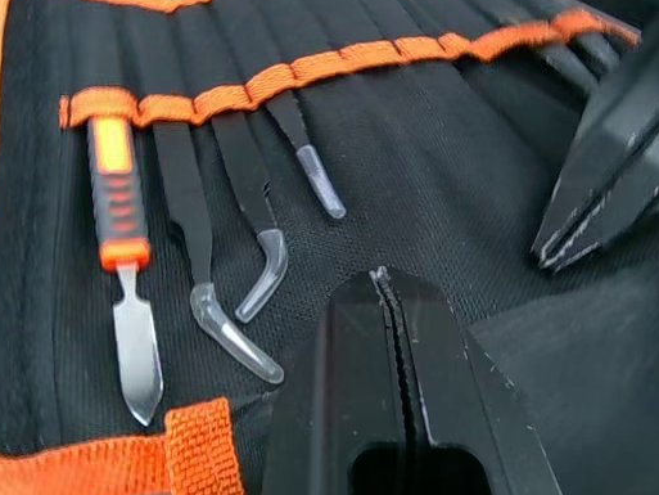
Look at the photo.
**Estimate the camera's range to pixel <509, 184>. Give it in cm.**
12.2 cm

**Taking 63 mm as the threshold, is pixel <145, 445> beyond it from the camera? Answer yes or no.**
yes

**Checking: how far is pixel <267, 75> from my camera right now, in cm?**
14.0 cm

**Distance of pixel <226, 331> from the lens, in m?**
0.100 m

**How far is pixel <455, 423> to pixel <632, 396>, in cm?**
5.0 cm

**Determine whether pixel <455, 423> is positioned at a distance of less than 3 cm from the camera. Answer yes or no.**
no

